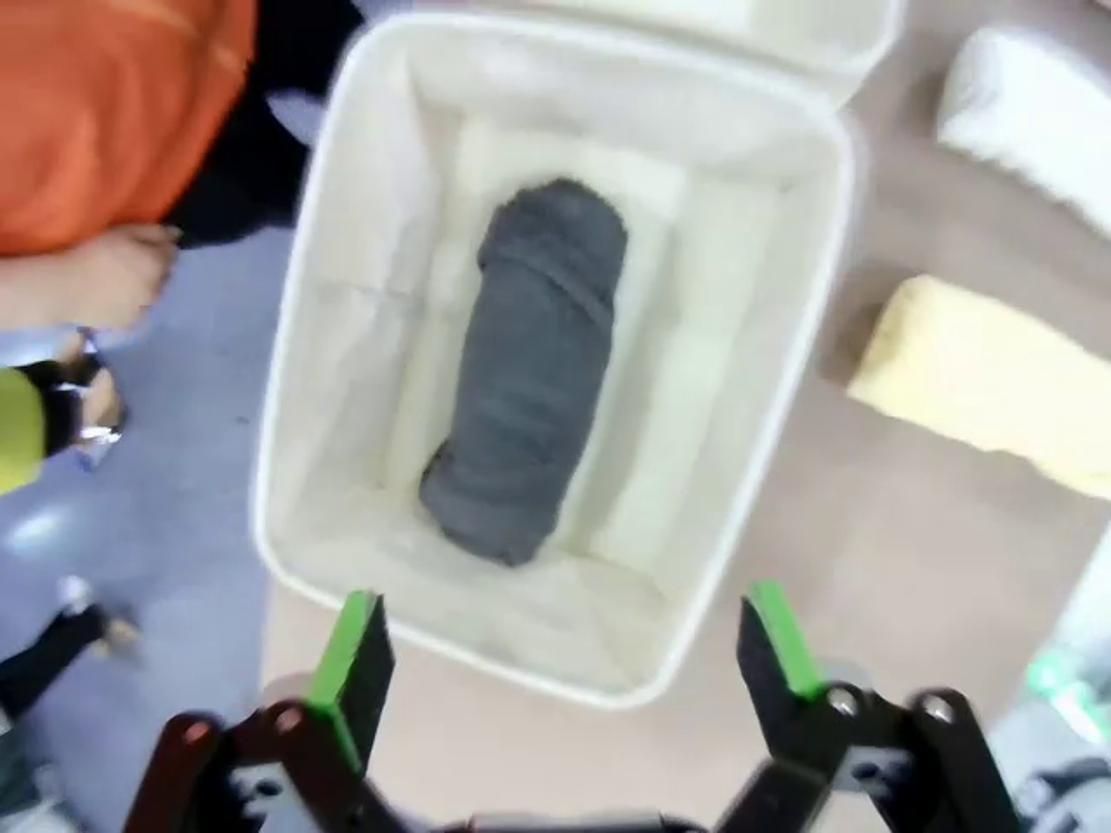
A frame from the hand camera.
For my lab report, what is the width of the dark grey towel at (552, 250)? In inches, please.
3.0 inches, roughly.
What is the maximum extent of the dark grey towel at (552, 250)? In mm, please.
around 211 millimetres
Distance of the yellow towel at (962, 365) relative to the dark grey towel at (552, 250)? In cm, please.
approx 22.0 centimetres
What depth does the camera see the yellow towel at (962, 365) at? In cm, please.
27.7 centimetres from the camera.
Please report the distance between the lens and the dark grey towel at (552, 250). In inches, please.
Depth: 11.8 inches.
